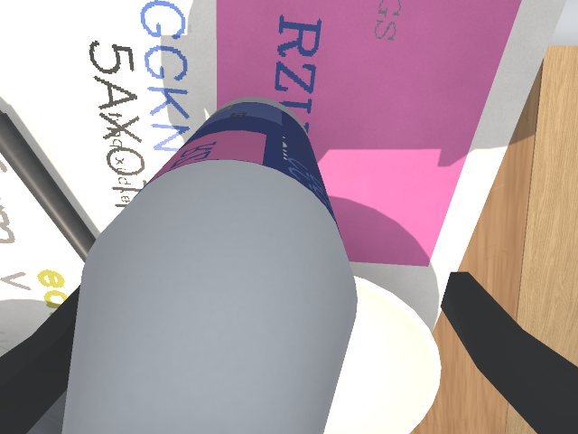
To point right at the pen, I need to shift 10.2 cm to the left and 1.1 cm up.
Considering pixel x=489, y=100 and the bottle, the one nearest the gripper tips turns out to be the bottle.
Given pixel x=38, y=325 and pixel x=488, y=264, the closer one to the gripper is pixel x=488, y=264.
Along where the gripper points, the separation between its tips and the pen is 5.6 cm.
